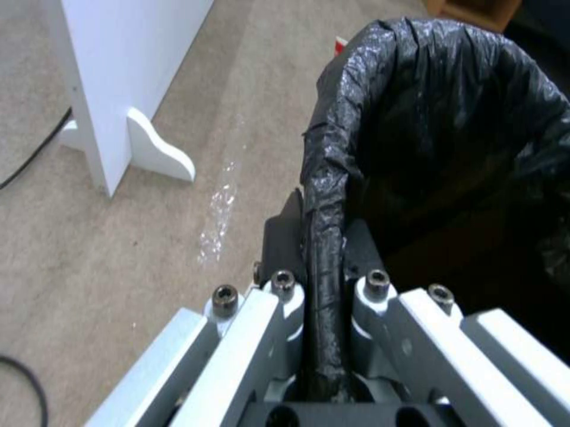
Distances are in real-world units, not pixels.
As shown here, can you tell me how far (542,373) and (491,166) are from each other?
0.506 feet

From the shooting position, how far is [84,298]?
0.484 metres

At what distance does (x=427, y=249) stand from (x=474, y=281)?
4.1 cm

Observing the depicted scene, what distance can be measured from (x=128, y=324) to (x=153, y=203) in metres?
0.202

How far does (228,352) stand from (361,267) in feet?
0.157

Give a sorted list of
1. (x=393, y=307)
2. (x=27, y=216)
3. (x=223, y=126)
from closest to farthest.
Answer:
1. (x=393, y=307)
2. (x=27, y=216)
3. (x=223, y=126)

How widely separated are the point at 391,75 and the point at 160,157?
59.2 centimetres

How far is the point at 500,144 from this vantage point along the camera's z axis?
0.588ft

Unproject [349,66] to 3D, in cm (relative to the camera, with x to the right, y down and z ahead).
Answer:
(2.5, -4.3, 11.5)

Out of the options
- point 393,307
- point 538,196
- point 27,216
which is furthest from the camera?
point 27,216

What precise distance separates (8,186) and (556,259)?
796 mm

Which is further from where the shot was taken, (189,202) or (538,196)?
(189,202)

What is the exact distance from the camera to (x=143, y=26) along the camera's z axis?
586 millimetres

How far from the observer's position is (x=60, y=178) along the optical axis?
0.585 metres

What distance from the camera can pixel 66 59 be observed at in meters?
0.404

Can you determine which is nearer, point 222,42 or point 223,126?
point 223,126

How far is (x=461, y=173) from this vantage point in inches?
7.33

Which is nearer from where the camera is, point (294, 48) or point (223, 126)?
point (223, 126)

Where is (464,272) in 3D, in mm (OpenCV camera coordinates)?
(134, 34, 217)

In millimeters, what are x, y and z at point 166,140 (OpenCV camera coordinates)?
(-293, -131, 708)

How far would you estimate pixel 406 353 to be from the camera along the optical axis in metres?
0.074

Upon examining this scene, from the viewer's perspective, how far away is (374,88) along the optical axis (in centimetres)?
12.3

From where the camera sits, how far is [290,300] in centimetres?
8.8
